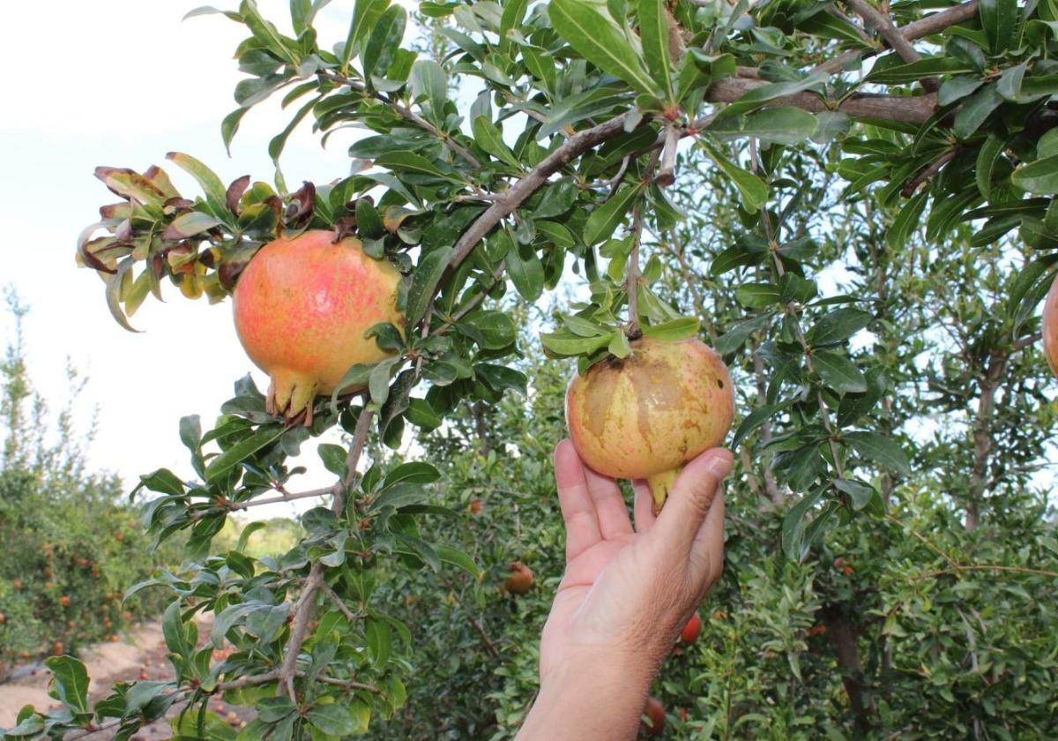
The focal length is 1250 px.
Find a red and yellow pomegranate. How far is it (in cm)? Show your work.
Pixel: (312, 314)
Opposite edges: (268, 409), (348, 238)
Apparent size = √((348 − 268)² + (409 − 238)²) = 189 px
Physical size ≈ 10.9 cm
Distance = focal length × physical size ÷ apparent size = 1250 × 10.9 ÷ 189 = 72.1 cm
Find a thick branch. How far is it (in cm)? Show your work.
Pixel: (845, 105)
Opposite edges: (710, 88), (935, 111)
Apparent size = √((935 − 710)² + (111 − 88)²) = 226 px
Physical size ≈ 12.5 cm
Distance = focal length × physical size ÷ apparent size = 1250 × 12.5 ÷ 226 = 69.1 cm
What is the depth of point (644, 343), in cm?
73.8
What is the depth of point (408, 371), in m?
0.752
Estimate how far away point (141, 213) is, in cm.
73.4
